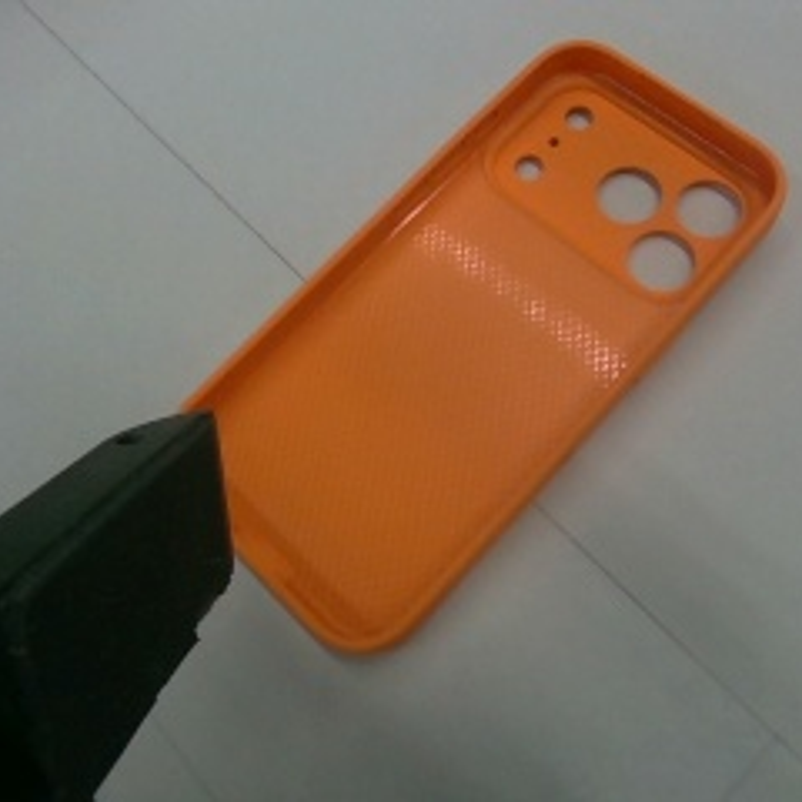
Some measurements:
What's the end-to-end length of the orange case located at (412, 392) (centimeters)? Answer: 15.6 centimeters.
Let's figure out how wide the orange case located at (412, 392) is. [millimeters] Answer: About 75 millimeters, judging by the image.
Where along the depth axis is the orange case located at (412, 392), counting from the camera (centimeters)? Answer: It's 17.4 centimeters away.
